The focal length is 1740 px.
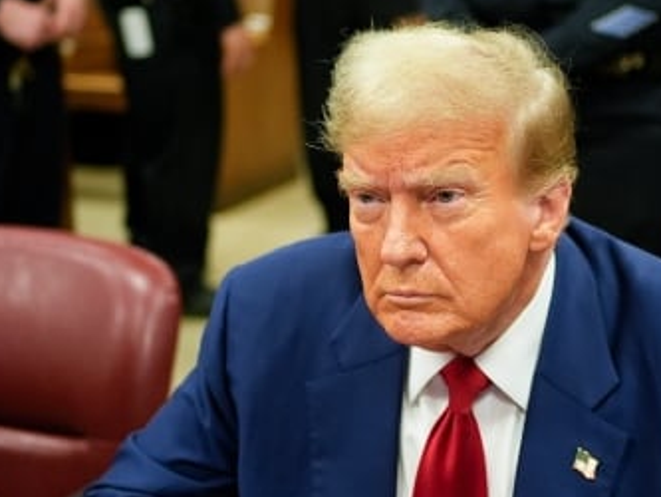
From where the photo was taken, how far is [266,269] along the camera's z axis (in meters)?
1.72

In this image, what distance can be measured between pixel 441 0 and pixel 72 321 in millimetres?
1229

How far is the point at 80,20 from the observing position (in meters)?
4.12

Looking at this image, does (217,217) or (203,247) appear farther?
(217,217)

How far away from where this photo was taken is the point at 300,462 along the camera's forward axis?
165 cm

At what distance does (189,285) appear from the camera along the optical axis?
15.9ft

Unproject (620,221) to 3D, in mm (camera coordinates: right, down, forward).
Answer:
(547, -50, 3255)

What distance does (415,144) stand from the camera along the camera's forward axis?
58.7 inches

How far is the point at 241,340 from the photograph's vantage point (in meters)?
1.70

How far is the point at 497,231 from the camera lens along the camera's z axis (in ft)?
4.98

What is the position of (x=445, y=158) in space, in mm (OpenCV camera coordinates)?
(99, -77, 1489)

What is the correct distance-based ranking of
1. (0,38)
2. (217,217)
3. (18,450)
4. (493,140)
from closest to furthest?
(493,140), (18,450), (0,38), (217,217)

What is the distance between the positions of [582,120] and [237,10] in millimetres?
1621

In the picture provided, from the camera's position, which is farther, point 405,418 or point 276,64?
point 276,64

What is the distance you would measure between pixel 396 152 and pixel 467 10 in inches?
69.5

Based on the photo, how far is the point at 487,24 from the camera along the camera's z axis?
3.23 metres

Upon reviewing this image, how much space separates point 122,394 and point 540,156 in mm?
859

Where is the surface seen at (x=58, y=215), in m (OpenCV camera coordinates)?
(-0.67, -0.08, 4.40)

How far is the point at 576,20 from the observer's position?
3040 mm

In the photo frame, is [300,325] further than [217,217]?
No

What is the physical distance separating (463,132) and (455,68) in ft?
0.18

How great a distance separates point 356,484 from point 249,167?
4588 mm

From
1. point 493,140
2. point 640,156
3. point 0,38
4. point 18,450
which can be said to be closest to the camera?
point 493,140
